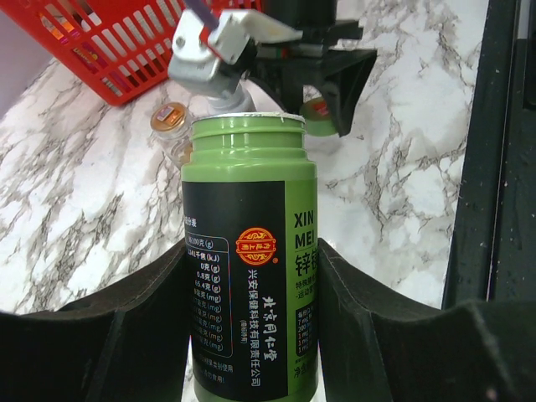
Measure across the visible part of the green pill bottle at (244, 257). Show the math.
Actual span ≈ 4.4 cm
Edge pixels: (187, 257), (316, 257)
Span in the image = 316 − 187 = 129 px
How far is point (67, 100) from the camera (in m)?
0.536
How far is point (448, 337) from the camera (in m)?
0.040
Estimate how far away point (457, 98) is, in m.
0.370
